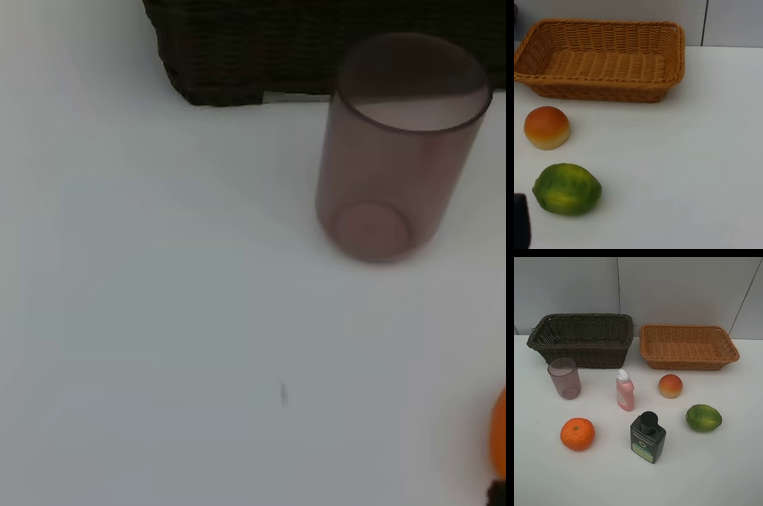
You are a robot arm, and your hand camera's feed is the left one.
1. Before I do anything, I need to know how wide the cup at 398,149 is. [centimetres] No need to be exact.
Around 7 cm
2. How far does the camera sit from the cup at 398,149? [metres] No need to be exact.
Around 0.40 m
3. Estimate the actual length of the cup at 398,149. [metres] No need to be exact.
Around 0.12 m
